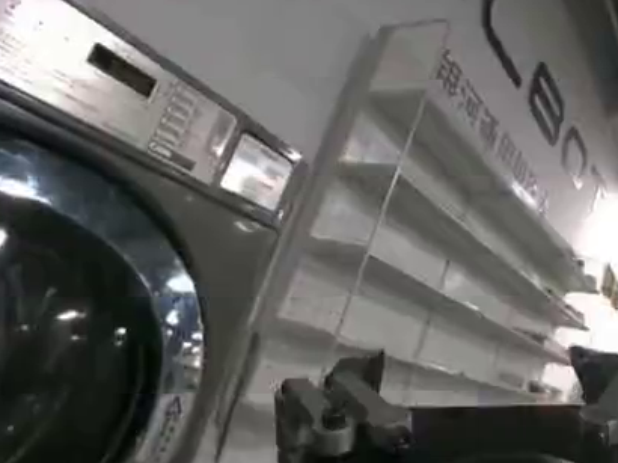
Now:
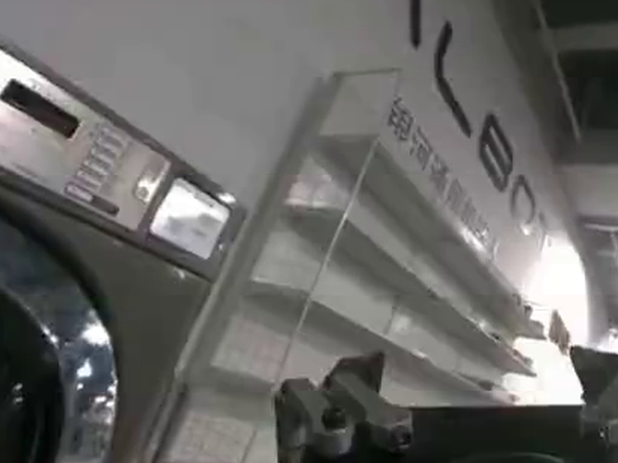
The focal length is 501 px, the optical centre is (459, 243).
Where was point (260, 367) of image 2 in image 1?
[323, 319]
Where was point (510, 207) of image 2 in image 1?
[561, 160]
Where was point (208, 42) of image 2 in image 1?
[260, 3]
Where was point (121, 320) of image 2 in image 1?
[203, 270]
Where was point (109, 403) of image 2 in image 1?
[195, 348]
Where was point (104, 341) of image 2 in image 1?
[190, 290]
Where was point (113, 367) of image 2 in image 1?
[199, 314]
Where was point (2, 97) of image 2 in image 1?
[89, 60]
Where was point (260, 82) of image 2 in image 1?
[310, 40]
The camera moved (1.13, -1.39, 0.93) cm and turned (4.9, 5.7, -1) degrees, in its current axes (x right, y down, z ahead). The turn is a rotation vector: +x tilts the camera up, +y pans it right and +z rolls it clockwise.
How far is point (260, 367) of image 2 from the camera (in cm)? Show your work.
Same point in image 1: (323, 319)
Lens distortion: small
Corrected for the turn = (323, 319) rotated by (-4.9, -5.7, 1) degrees = (263, 364)
Shift in x = 263 - 260 = 3 px, too small to triangulate
Depth ≈ 192.8 cm
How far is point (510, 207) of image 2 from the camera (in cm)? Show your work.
Same point in image 1: (561, 160)
Lens distortion: small
Corrected for the turn = (561, 160) rotated by (-4.9, -5.7, 1) degrees = (510, 206)
Shift in y = 206 - 207 = -1 px, too small to triangulate
Depth ≈ 426.8 cm
